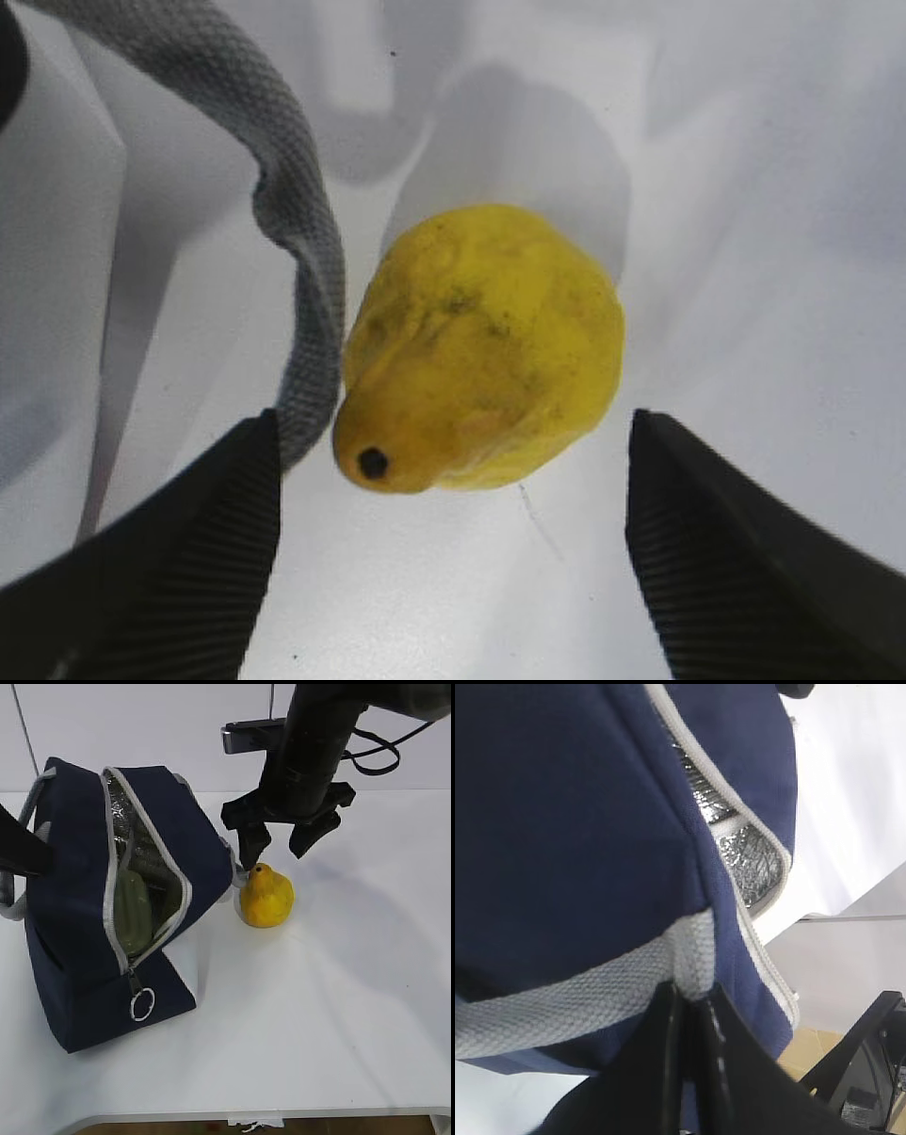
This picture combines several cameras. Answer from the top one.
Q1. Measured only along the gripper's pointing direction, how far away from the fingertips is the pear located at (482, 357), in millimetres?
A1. 36 millimetres

